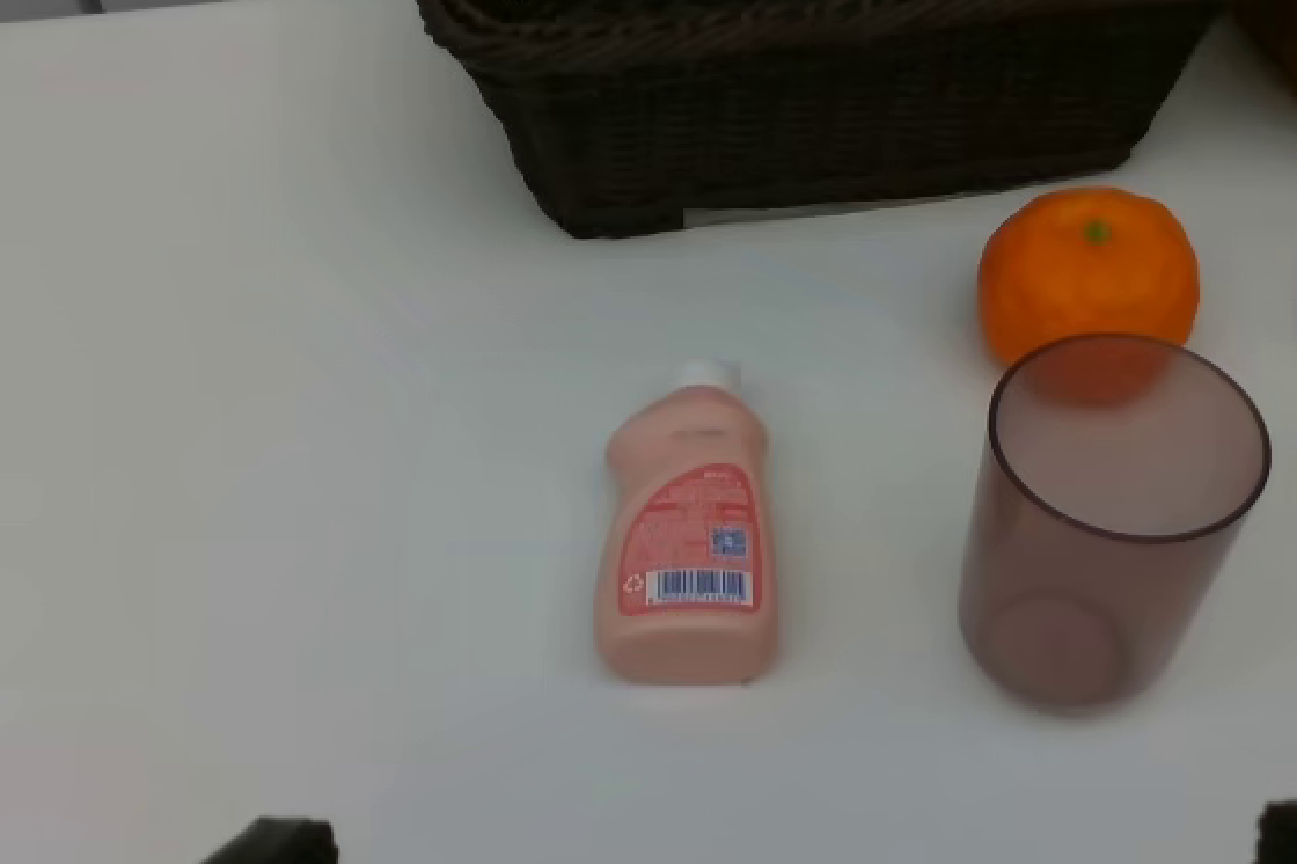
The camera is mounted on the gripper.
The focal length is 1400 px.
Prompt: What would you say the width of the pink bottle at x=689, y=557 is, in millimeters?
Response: 48

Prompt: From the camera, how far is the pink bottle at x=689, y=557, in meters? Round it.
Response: 0.41

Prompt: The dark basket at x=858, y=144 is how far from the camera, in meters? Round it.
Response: 0.51

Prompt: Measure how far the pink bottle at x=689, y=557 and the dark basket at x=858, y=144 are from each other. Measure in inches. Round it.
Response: 7

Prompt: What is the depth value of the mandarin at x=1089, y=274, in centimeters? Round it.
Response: 46

